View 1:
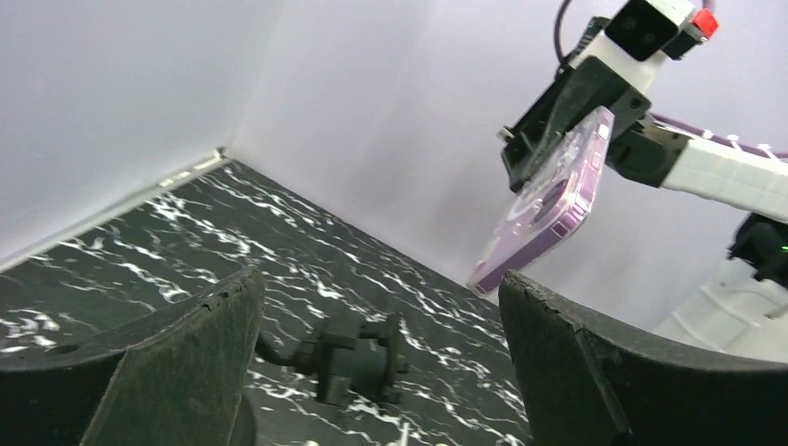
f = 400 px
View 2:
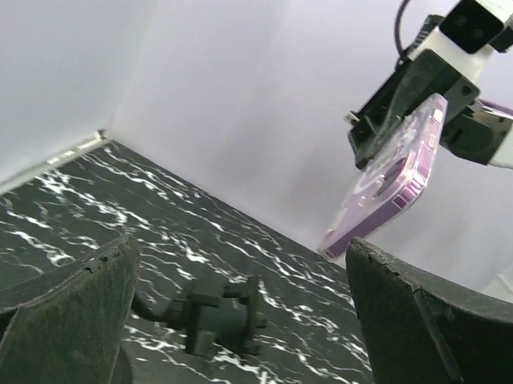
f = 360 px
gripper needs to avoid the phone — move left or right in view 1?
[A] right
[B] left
B

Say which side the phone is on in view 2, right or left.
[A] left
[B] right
B

